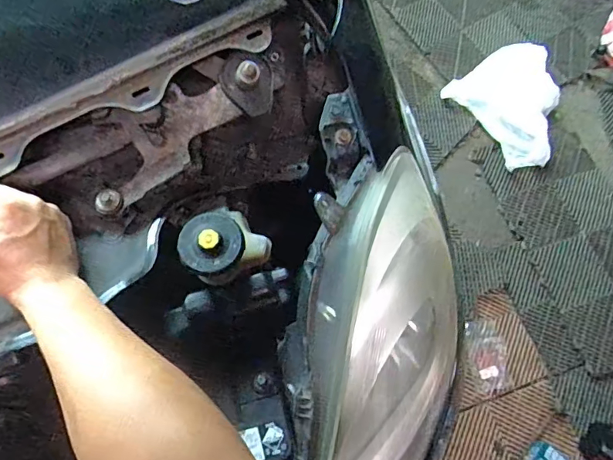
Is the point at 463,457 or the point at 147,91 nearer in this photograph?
the point at 147,91

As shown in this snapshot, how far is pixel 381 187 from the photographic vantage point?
50.2 centimetres

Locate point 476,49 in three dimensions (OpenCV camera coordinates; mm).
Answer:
(654, -696, 1803)

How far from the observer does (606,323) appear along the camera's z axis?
143.8 cm

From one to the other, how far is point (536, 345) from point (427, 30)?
123.9 cm

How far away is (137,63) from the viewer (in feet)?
1.572

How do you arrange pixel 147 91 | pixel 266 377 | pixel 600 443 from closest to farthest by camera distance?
pixel 147 91
pixel 266 377
pixel 600 443

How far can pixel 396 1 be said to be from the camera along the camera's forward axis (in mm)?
1898

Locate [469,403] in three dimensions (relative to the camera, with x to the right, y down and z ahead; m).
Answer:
(0.472, 0.503, 1.362)

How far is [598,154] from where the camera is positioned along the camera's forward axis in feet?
5.472

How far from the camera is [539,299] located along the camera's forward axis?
1.476 meters

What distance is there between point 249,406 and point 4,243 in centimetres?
32.6

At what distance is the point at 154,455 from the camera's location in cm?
31.6

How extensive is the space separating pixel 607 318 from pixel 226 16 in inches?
57.92

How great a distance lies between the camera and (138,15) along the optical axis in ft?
1.563

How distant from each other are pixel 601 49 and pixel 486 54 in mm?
445

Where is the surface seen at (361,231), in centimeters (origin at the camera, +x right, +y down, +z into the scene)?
(5.8, 0.1, 49.2)

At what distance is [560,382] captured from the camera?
139.1 centimetres

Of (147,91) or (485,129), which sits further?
(485,129)

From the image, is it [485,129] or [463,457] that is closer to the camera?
[463,457]

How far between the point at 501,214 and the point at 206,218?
1.282 m

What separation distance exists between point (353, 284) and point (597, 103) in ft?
5.582

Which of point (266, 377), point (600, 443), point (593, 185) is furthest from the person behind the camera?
point (593, 185)
